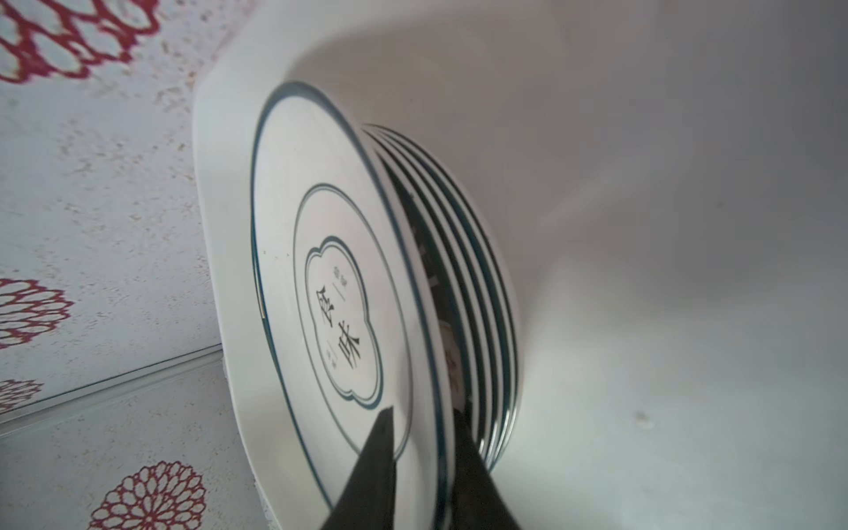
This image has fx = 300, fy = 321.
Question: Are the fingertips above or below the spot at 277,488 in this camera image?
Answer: The fingertips appear above the spot at 277,488 in the camera image.

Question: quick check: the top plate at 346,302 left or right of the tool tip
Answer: left

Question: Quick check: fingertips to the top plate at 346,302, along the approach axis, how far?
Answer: 2.0 in along the approach axis.

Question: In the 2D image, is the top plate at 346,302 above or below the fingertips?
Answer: In the 2D image, the top plate at 346,302 is above the fingertips.

